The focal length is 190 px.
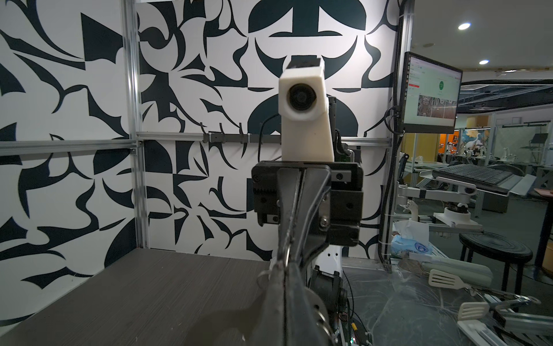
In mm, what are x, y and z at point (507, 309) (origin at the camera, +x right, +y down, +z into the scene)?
(600, 363, 519)

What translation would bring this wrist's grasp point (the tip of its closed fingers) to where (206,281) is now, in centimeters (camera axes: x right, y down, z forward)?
(-25.6, 30.7, 54.4)

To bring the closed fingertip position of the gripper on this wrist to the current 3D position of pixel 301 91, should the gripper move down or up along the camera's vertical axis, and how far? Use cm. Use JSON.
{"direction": "up", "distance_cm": 10.0}

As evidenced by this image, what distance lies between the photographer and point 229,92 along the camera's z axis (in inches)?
29.88

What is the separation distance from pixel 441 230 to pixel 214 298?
1125mm

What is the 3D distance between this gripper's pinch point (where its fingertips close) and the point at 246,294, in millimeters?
597

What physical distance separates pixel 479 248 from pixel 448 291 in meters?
0.922

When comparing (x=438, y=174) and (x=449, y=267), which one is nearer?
(x=438, y=174)

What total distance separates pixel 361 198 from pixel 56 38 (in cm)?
89.9

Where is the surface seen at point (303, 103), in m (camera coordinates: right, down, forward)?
(0.015, -0.042, 0.141)

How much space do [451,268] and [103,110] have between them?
4.218 feet

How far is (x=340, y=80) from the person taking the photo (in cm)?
70.8

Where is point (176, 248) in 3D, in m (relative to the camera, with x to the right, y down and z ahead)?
(-0.483, 0.348, 0.866)

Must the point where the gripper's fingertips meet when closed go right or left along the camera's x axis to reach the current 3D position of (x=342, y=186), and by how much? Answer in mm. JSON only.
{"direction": "right", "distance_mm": 54}

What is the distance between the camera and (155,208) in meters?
0.856

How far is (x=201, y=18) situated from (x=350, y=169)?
0.865 m

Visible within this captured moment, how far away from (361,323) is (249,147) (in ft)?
2.053

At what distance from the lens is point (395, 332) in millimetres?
476

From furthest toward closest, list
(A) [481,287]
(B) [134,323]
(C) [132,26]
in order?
(C) [132,26]
(A) [481,287]
(B) [134,323]

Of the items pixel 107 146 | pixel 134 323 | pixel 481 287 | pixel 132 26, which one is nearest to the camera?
pixel 134 323

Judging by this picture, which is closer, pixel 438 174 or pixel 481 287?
pixel 438 174

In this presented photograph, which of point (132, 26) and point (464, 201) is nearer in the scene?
point (464, 201)

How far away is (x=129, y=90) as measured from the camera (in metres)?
0.778

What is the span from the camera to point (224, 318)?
0.505m

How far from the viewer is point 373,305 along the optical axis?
0.553 meters

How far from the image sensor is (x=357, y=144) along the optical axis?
2.338 feet

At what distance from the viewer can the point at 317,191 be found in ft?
0.456
